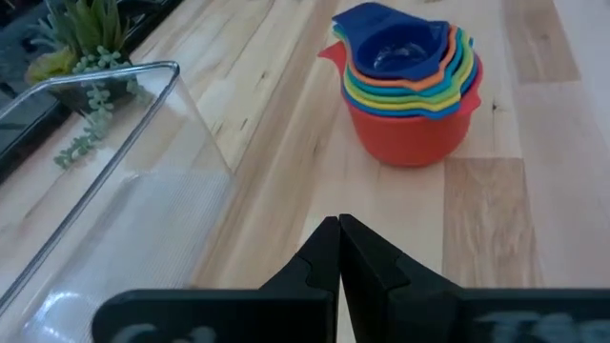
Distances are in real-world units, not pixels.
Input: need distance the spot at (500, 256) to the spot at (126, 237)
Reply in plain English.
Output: Straight-line distance, the spot at (500, 256) to the spot at (126, 237): 264 millimetres.
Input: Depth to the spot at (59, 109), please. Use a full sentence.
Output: The depth of the spot at (59, 109) is 423 millimetres.
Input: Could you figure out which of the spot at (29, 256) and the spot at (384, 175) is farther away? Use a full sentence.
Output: Between the spot at (29, 256) and the spot at (384, 175), the one lying at greater depth is the spot at (29, 256).
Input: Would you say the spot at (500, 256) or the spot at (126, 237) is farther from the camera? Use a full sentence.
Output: Of the spot at (500, 256) and the spot at (126, 237), the one sitting further away is the spot at (126, 237).
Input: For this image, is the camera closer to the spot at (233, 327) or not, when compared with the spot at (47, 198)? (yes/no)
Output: yes
